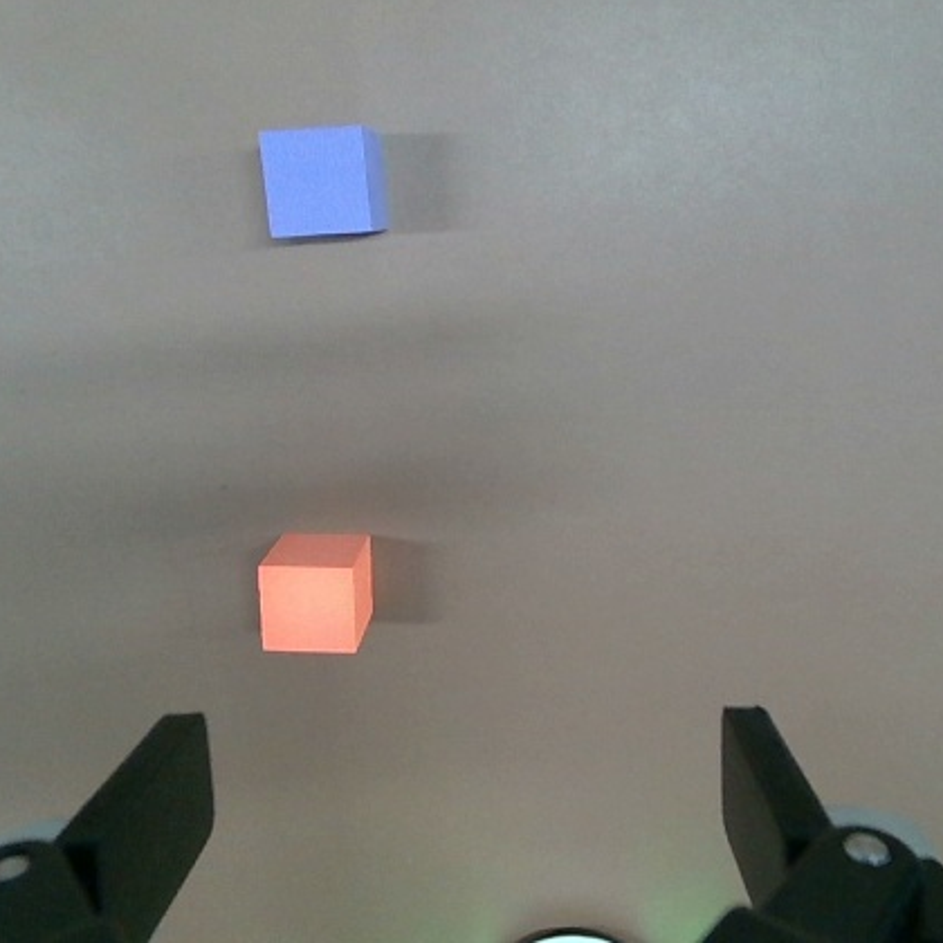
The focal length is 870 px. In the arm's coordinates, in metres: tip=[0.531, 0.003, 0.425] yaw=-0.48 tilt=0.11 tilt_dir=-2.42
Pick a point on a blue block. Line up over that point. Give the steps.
Blue block: pixel (322, 169)
Where the gripper would land: (526, 358)
Offset right in the picture ≈ -0.113 m
Offset up in the picture ≈ 0.122 m
Picture right, in the arm's axes = (cos(yaw), sin(yaw)) = (cos(-0.48), sin(-0.48)) = (0.887, -0.462)
Picture up, in the arm's axes = (-sin(yaw), cos(yaw)) = (0.462, 0.887)
Move = offset right × picture right + offset up × picture up = -0.113 × (0.887, -0.462) + 0.122 × (0.462, 0.887) = (-0.044, 0.160) m
Target = tip + move = (0.531, 0.003) + (-0.044, 0.160) = (0.487, 0.163) m
Distance to move = √((-0.044)² + 0.160²) = 0.166 m
Lined up already (within 0.02 m)? 0.166 ≥ 0.02, so no
